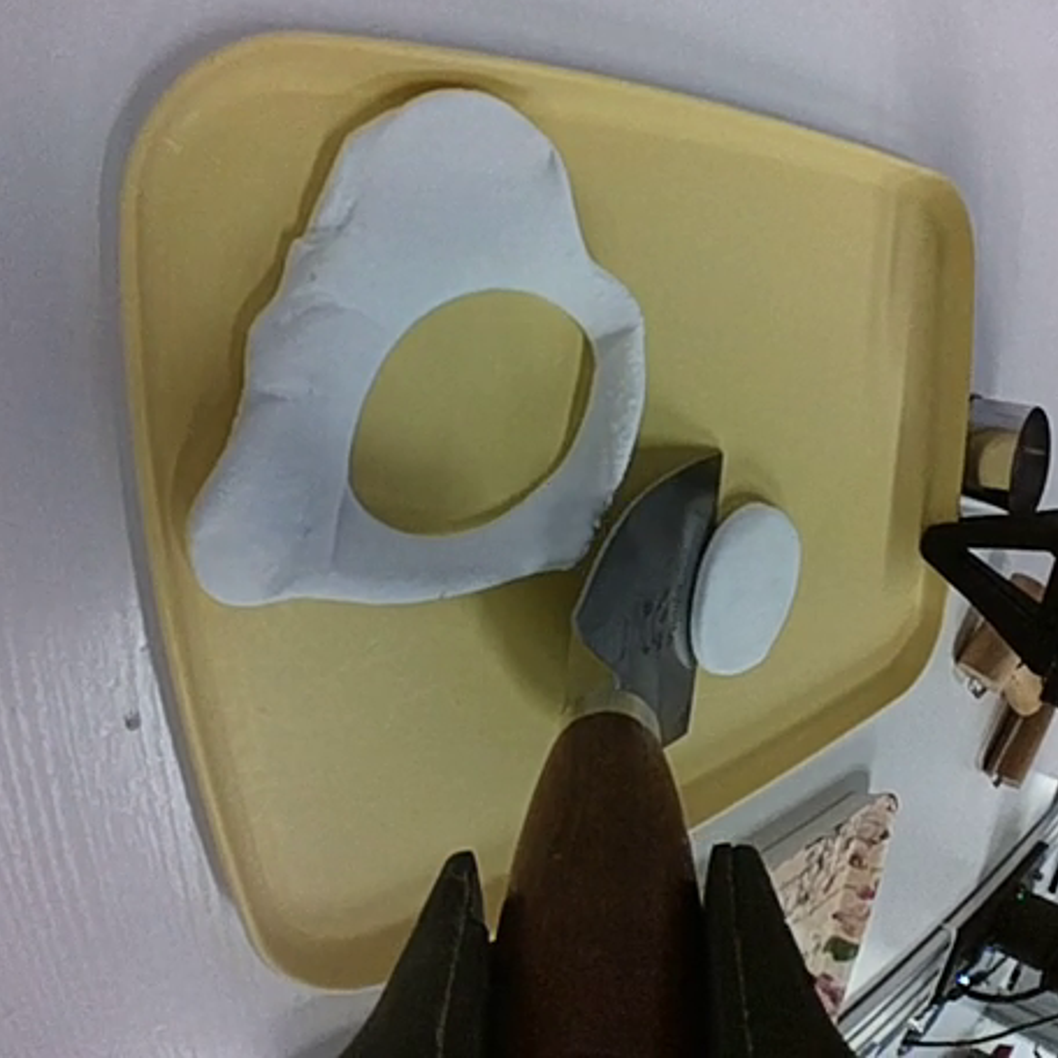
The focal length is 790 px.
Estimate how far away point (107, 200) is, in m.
0.121
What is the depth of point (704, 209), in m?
0.213
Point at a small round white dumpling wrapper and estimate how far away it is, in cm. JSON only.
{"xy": [745, 590], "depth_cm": 23.0}
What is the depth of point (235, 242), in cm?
13.7
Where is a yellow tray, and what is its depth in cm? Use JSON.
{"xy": [831, 293], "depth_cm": 25.7}
